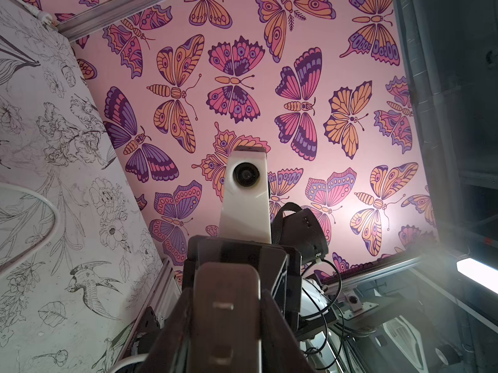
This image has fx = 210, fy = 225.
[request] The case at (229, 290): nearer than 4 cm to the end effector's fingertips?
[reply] Yes.
